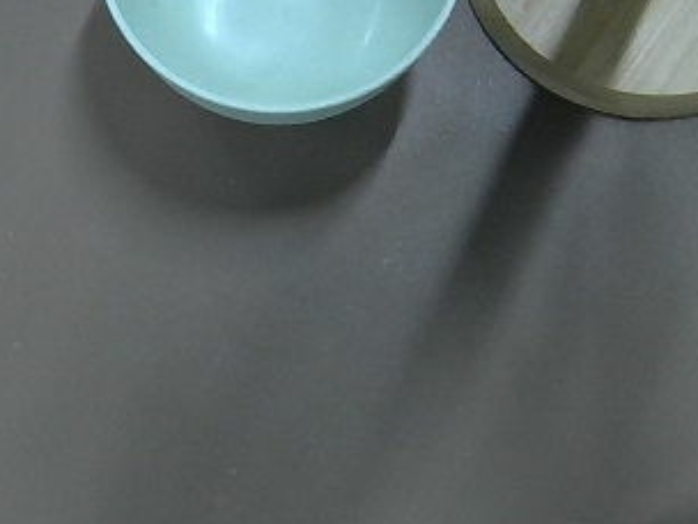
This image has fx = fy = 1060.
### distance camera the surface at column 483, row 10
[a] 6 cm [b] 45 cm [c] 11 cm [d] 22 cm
b

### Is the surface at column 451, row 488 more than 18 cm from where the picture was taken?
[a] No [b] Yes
b

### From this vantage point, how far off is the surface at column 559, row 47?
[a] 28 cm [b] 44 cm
b

